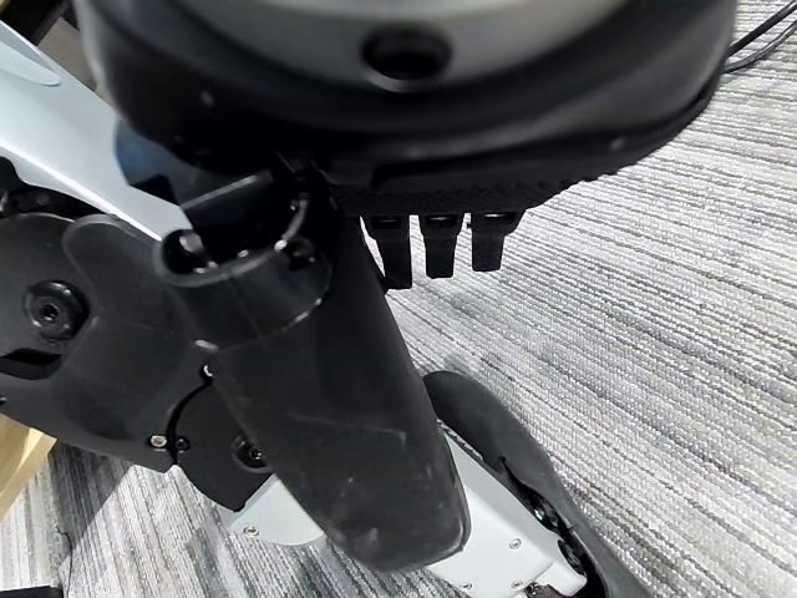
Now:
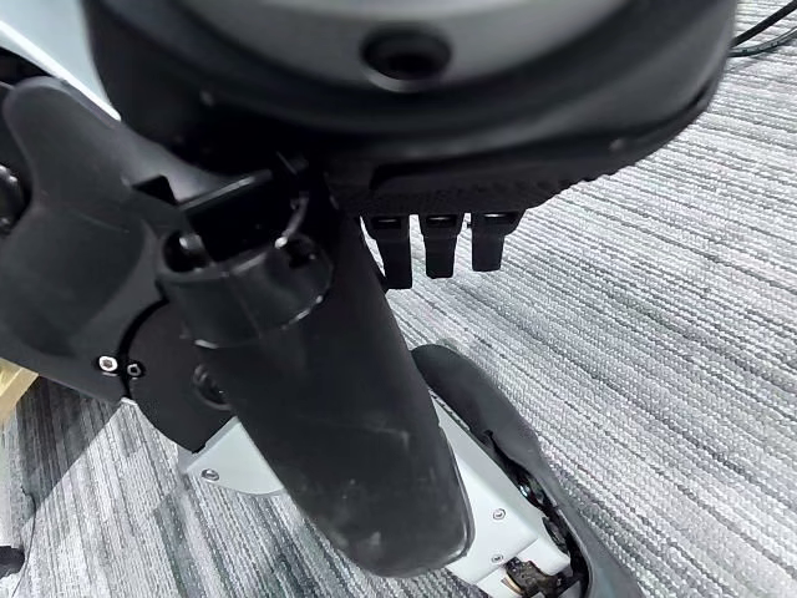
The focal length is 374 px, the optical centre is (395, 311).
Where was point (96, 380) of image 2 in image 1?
[147, 455]
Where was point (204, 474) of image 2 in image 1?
[245, 530]
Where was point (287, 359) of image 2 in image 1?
on the gripper
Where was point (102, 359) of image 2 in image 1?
[153, 437]
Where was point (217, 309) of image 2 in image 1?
on the gripper
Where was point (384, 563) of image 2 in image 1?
on the gripper
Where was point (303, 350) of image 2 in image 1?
on the gripper
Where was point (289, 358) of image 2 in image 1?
on the gripper
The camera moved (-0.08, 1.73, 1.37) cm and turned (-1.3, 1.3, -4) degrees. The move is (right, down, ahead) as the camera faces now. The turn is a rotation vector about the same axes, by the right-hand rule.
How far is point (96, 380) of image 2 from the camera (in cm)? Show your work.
Match in image 1: (147, 455)
Lens distortion: small
Without the rotation = (147, 455) rotated by (1.3, -1.3, 4) degrees = (127, 430)
Parallax in y = 430 - 380 = 50 px
Pixels from centre = 430 - 311 = 119 px
Depth = (focal length · move down - pixels from centre · move ahead) / parallax = (374 · 1.73 - 119 · 1.37) / 50 = (647.02 - 163.03) / 50 = 483.99 / 50 = 9.7 cm
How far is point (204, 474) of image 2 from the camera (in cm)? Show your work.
Match in image 1: (245, 530)
Lens distortion: small
Without the rotation = (245, 530) rotated by (1.3, -1.3, 4) degrees = (222, 510)
Parallax in y = 510 - 474 = 36 px
Pixels from centre = 510 - 311 = 199 px
Depth = (focal length · move down - pixels from centre · move ahead) / parallax = (374 · 1.73 - 199 · 1.37) / 36 = (647.02 - 272.63) / 36 = 374.39 / 36 = 10.4 cm
